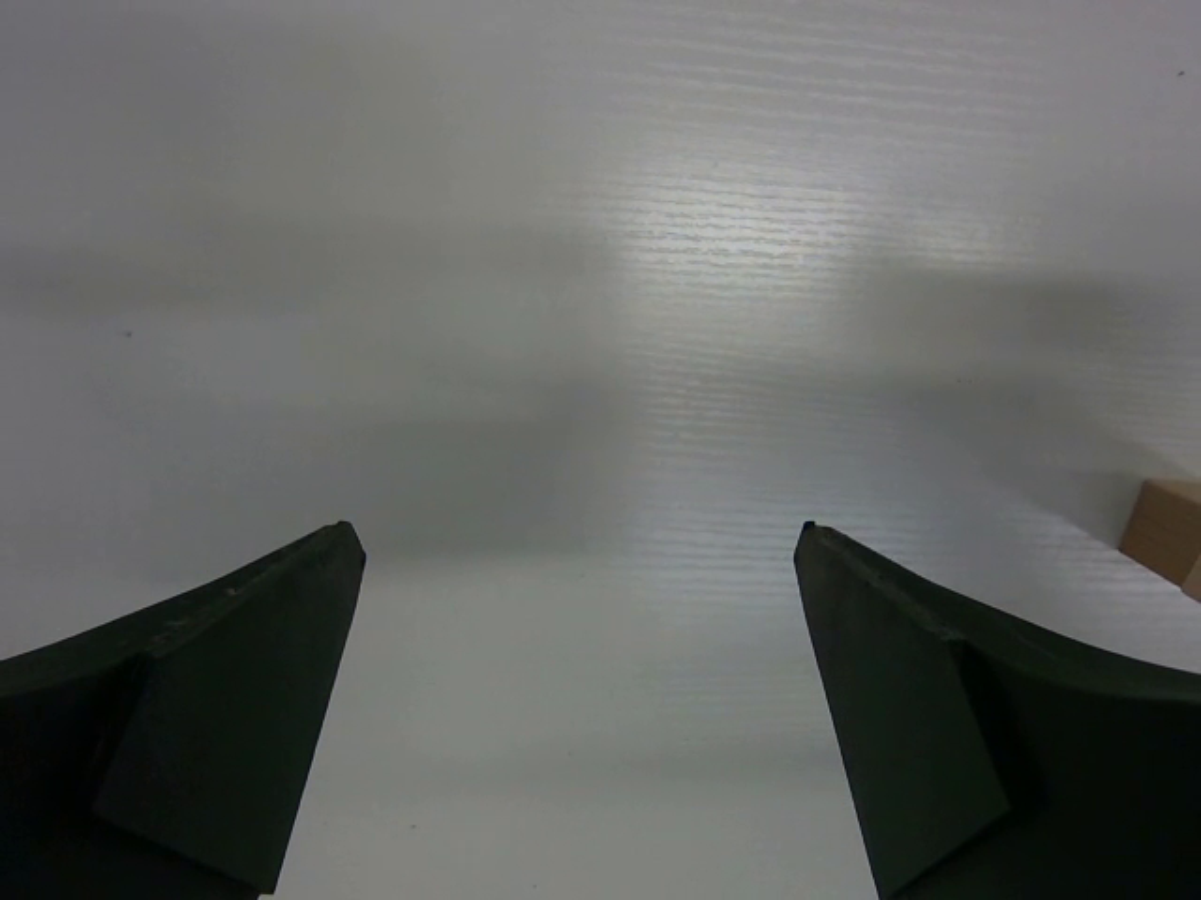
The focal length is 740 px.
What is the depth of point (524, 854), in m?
0.28
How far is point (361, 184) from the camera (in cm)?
19.7
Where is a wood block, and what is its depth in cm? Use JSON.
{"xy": [1160, 539], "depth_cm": 25.3}
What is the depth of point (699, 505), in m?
0.24
